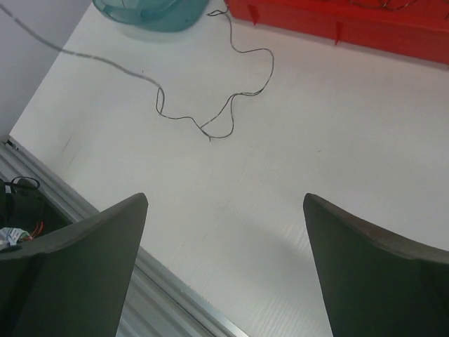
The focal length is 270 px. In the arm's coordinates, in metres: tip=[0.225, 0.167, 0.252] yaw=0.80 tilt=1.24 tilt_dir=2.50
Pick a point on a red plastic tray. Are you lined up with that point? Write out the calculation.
Red plastic tray: at (414, 31)
Where the gripper would land, going straight down: (290, 237)
Error right in the picture: about 0.169 m
Error up in the picture: about 0.225 m
Picture right, in the arm's axes = (cos(yaw), sin(yaw)) = (cos(0.80), sin(0.80)) = (0.697, 0.717)
Picture up, in the arm's axes = (-sin(yaw), cos(yaw)) = (-0.717, 0.697)
Move = error right * picture right + error up * picture up = 0.169 * (0.697, 0.717) + 0.225 * (-0.717, 0.697) = (-0.044, 0.278) m
Goal = tip + move = (0.225, 0.167) + (-0.044, 0.278) = (0.181, 0.445) m
Distance to move = sqrt((-0.044)^2 + 0.278^2) = 0.281 m
Lined up (within 0.02 m)? 0.281 >= 0.02, so no
